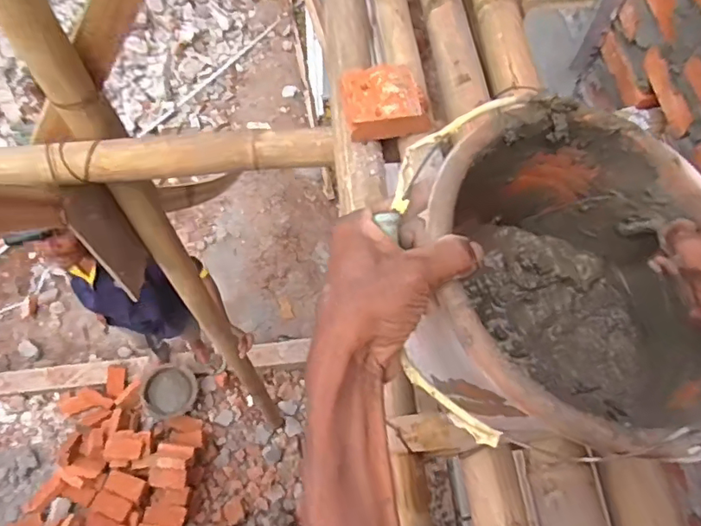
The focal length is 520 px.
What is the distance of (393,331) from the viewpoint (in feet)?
0.997

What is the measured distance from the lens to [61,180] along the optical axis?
0.728 meters

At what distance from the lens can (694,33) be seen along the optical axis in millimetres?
649

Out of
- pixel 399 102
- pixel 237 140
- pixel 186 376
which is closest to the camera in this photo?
pixel 399 102

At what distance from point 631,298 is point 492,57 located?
43.0 centimetres

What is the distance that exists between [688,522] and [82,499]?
87.87 inches

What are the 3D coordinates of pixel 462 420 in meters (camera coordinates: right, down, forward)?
(0.070, 0.099, 0.329)

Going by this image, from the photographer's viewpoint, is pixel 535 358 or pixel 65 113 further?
pixel 65 113

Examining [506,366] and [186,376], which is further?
[186,376]

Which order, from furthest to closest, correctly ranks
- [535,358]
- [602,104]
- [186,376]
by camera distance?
[186,376], [602,104], [535,358]

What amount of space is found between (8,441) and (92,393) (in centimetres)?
41.1

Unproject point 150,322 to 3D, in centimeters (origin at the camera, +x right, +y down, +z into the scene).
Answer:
(-70.5, 20.9, 185.0)

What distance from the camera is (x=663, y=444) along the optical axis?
1.027 ft

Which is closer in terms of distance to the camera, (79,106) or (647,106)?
(79,106)

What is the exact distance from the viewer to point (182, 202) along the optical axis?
1243 millimetres

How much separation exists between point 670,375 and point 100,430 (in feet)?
7.752

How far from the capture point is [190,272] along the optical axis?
1171 millimetres

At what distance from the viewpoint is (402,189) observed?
1.113 feet

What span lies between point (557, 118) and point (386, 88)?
278mm

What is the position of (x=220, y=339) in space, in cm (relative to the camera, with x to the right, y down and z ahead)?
(-34.0, 20.1, 137.4)

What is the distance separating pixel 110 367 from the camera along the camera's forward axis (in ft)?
8.168

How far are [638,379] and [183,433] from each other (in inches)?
88.00

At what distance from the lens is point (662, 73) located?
2.366 ft
